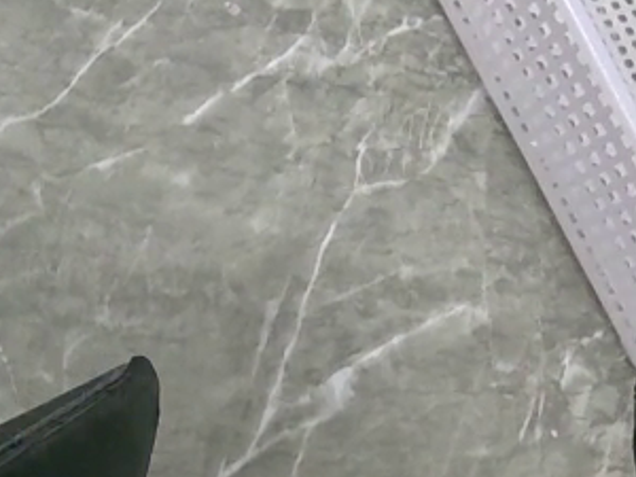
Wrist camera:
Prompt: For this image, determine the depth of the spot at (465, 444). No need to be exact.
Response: Looks like 38 cm.

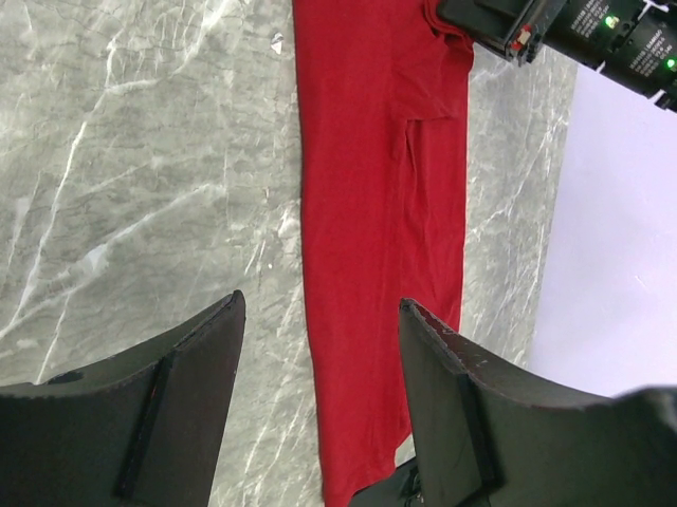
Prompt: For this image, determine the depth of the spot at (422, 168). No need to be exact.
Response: Looks like 41 cm.

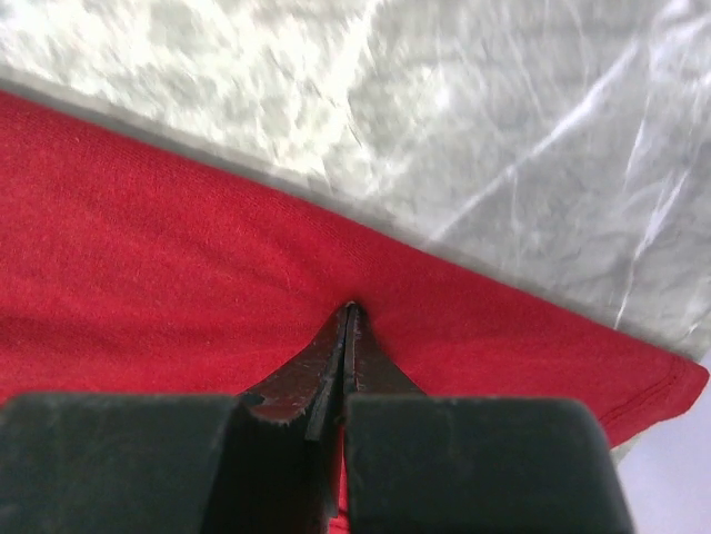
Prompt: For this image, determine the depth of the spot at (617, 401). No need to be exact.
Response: Looks like 19 cm.

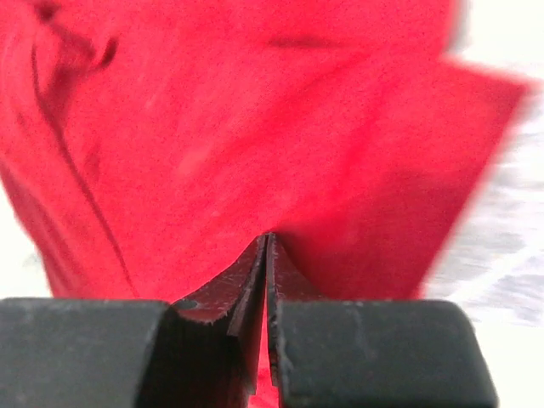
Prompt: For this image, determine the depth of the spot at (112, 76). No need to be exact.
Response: Looks like 15 cm.

